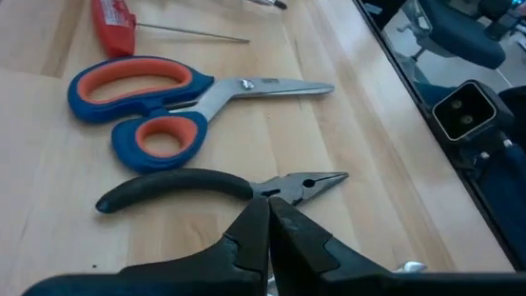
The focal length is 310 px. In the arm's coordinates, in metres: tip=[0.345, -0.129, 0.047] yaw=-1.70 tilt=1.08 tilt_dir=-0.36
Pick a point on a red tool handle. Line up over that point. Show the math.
Red tool handle: at (114, 18)
Where the gripper would land: (217, 261)
Gap right in the picture ≈ -0.085 m
Gap up in the picture ≈ 0.140 m
Picture right, in the arm's axes = (cos(yaw), sin(yaw)) = (cos(-1.70), sin(-1.70)) = (-0.129, -0.992)
Picture up, in the arm's axes = (-sin(yaw), cos(yaw)) = (0.992, -0.129)
Move = gap right × picture right + gap up × picture up = -0.085 × (-0.129, -0.992) + 0.140 × (0.992, -0.129) = (0.150, 0.066) m
Target = tip + move = (0.345, -0.129) + (0.150, 0.066) = (0.495, -0.063) m
Distance to move = √(0.150² + 0.066²) = 0.164 m
Lined up before moving (within 0.02 m)? 0.164 ≥ 0.02, so no
